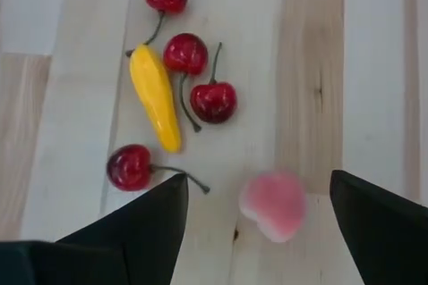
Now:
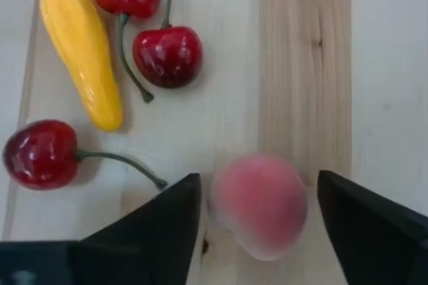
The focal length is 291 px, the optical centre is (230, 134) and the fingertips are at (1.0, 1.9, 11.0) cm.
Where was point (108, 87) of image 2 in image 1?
[172, 122]
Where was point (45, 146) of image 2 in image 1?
[133, 161]
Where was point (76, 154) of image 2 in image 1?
[151, 167]
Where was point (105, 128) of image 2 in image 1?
[170, 150]
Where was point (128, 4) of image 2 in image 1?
[187, 67]
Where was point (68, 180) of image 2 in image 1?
[145, 184]
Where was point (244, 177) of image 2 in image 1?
[264, 185]
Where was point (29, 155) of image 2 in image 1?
[124, 167]
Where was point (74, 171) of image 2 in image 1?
[149, 179]
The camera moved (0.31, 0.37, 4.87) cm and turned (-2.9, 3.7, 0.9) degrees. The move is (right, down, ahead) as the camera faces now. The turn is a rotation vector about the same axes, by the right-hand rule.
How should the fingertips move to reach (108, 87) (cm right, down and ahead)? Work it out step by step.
Same point in image 1: (172, 122)
Lens distortion: small
Corrected for the turn = (172, 122) rotated by (2.9, -3.7, -0.9) degrees = (152, 108)
Parallax in x = 152 − 108 = 44 px
Pixels from centre = 152 − 230 = -78 px
Depth = (focal length × move right − pixels from centre × move ahead) ÷ parallax = (291 × 0.31 − (-78) × 4.87) ÷ 44 = (90.21 − (-379.86)) ÷ 44 = 470.07 ÷ 44 = 10.7 cm
Right of the camera = (x − centre x) × depth ÷ focal length = (108 − 230) × 10.7 ÷ 291 = -4.5 cm
Down from the camera = (y − centre y) × depth ÷ focal length = (87 − 134) × 10.7 ÷ 291 = -1.7 cm
From the fingertips = (right, down, depth) − fingertips = (-4.5, -1.7, 10.7) − (1.0, 1.9, 11.0) = (-5.5, -3.6, -0.3) cm
Would closing now pinch that exact spot? no
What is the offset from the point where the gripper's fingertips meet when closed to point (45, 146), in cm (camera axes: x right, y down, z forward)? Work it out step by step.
Same point in image 1: (133, 161)
Lens distortion: small
Corrected for the turn = (133, 161) rotated by (2.9, -3.7, -0.9) degrees = (112, 148)
Parallax in x = 112 − 45 = 67 px
Pixels from centre = 112 − 230 = -118 px
Depth = (focal length × move right − pixels from centre × move ahead) ÷ parallax = (291 × 0.31 − (-118) × 4.87) ÷ 67 = (90.21 − (-574.66)) ÷ 67 = 664.87 ÷ 67 = 9.9 cm
Right of the camera = (x − centre x) × depth ÷ focal length = (45 − 230) × 9.9 ÷ 291 = -6.3 cm
Down from the camera = (y − centre y) × depth ÷ focal length = (146 − 134) × 9.9 ÷ 291 = 0.4 cm
From the fingertips = (right, down, depth) − fingertips = (-6.3, 0.4, 9.9) − (1.0, 1.9, 11.0) = (-7.3, -1.5, -1.1) cm
Would closing now pinch that exact spot? no
